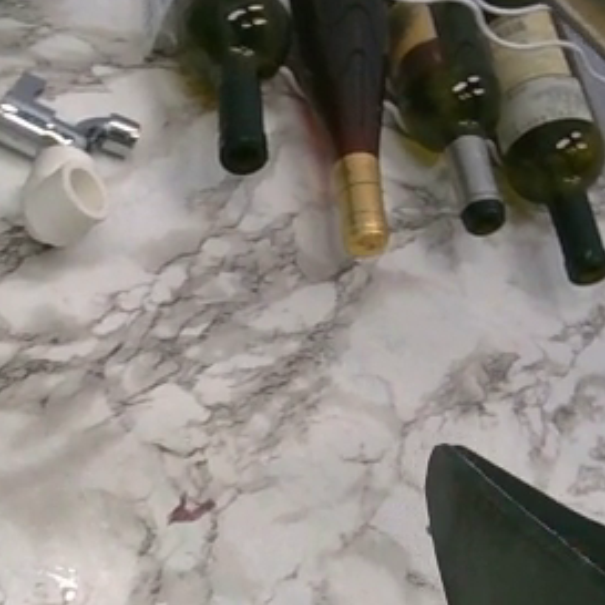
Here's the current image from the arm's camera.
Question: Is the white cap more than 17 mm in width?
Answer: Yes

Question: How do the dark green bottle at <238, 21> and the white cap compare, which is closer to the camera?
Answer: The closer one is the white cap.

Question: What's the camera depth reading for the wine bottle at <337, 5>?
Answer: Around 601 mm.

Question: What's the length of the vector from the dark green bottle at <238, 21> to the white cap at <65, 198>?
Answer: Close to 195 mm.

